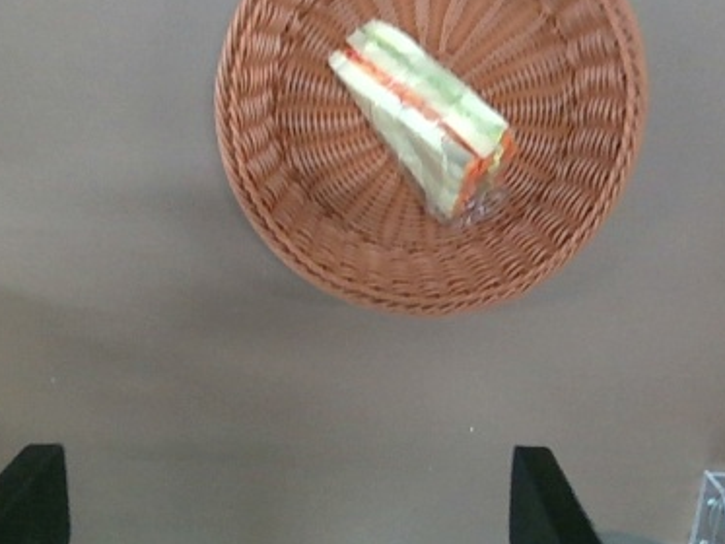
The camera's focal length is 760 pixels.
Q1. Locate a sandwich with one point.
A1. (424, 119)

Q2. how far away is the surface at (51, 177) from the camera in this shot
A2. ~57.1 centimeters

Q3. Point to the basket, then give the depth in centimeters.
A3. (310, 193), 56.4 centimeters

